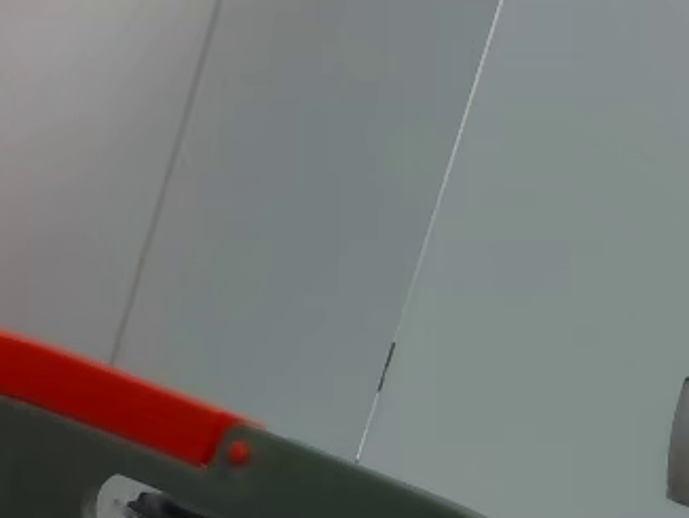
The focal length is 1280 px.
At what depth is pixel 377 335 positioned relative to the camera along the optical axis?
978mm

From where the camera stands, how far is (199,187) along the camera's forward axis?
71.1 centimetres

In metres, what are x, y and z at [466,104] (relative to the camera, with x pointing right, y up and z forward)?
(0.093, 0.118, 0.994)

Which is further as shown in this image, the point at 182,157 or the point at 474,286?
the point at 474,286

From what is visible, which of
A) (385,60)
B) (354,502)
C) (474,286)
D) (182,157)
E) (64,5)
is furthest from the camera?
(474,286)

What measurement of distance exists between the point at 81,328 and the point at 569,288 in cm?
42.1

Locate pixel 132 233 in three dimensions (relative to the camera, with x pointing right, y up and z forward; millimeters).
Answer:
(-108, 13, 671)

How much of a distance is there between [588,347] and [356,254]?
19.0cm

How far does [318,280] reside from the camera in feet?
2.842

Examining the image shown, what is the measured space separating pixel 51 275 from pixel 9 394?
10.7 centimetres

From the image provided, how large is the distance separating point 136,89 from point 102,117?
0.026 m

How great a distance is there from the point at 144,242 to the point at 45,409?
173 mm

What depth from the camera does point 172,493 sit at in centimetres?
50.1

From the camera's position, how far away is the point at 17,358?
0.531m

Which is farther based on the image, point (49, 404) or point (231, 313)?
point (231, 313)

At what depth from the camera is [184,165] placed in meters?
0.693

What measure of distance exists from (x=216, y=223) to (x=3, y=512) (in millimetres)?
255

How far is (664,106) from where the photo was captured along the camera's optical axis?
0.932 metres

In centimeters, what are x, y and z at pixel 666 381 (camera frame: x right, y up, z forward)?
(23.3, -8.9, 91.7)

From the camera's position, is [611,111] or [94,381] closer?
[94,381]

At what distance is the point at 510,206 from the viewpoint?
97.5 centimetres

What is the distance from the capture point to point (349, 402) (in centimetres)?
97.2

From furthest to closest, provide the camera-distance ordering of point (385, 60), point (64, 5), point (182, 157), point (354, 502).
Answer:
point (385, 60)
point (182, 157)
point (64, 5)
point (354, 502)
